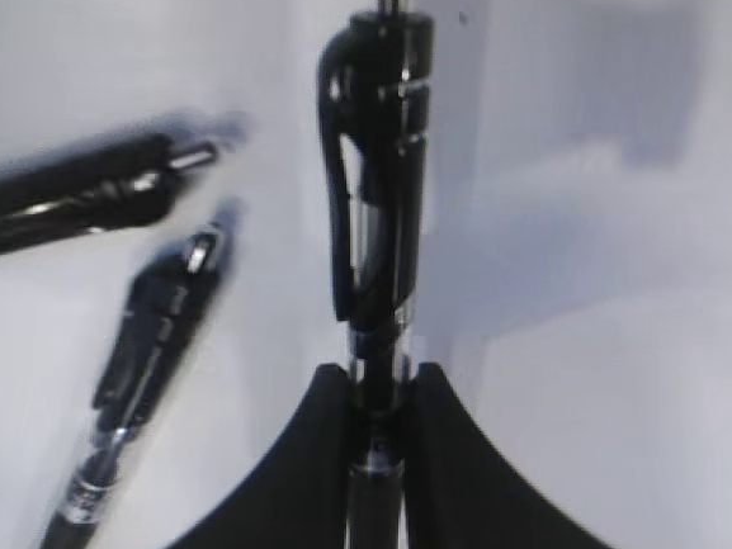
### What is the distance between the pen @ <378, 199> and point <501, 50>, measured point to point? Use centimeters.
3.9 centimeters

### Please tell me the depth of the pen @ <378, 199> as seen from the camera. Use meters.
0.091 meters

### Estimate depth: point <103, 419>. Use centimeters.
15.0 centimeters

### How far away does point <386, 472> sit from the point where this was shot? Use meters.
0.115 meters

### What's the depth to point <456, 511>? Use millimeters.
72 millimeters

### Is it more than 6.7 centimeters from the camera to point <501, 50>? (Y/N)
Y

